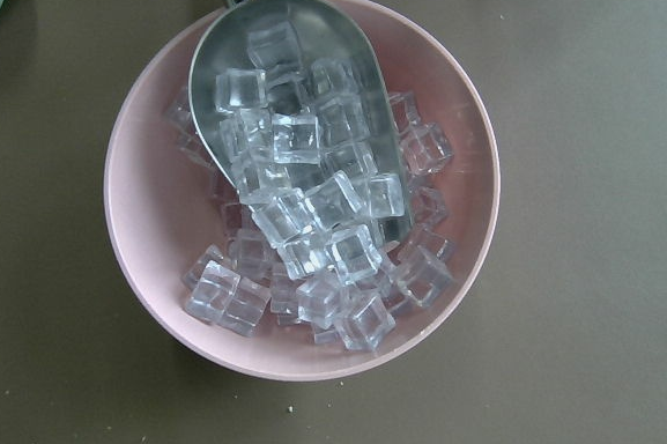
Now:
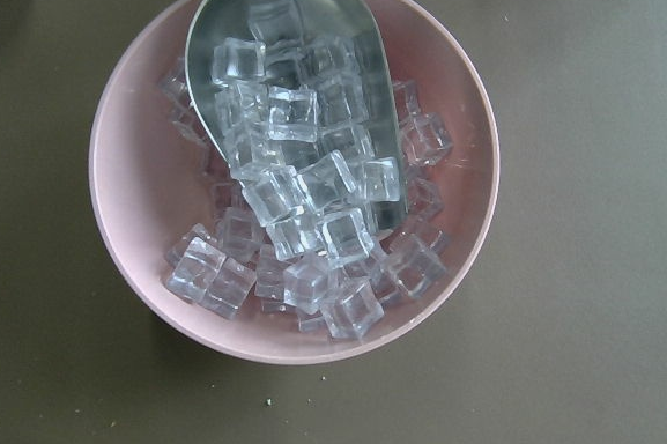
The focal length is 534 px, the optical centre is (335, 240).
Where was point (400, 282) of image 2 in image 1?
[409, 293]
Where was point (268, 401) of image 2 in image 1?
[290, 409]
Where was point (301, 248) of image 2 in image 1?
[311, 267]
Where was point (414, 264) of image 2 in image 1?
[422, 275]
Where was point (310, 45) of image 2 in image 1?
[308, 68]
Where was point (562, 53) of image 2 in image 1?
[559, 49]
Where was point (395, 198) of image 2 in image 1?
[400, 212]
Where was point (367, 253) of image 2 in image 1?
[375, 268]
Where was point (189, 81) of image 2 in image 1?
[193, 109]
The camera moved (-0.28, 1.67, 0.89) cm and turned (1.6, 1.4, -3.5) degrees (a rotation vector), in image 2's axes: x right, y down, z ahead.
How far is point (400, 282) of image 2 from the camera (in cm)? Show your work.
Match in image 1: (409, 293)
Lens distortion: small
With the camera's turn undone = (409, 293) rotated by (-1.6, -1.4, 3.5) degrees = (392, 312)
Parallax in y = 312 - 282 = 30 px
Pixels from centre = 312 - 240 = 72 px
Depth = (focal length * move down - pixels from centre * move ahead) / parallax = (534 * 1.67 - 72 * 0.89) / 30 = (891.78 - 64.08) / 30 = 827.7 / 30 = 27.6 cm
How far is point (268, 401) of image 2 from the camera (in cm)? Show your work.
Match in image 1: (290, 409)
Lens distortion: small
With the camera's turn undone = (290, 409) rotated by (-1.6, -1.4, 3.5) degrees = (266, 423)
Parallax in y = 423 - 401 = 22 px
Pixels from centre = 423 - 240 = 183 px
Depth = (focal length * move down - pixels from centre * move ahead) / parallax = (534 * 1.67 - 183 * 0.89) / 22 = (891.78 - 162.87) / 22 = 728.91 / 22 = 33.1 cm
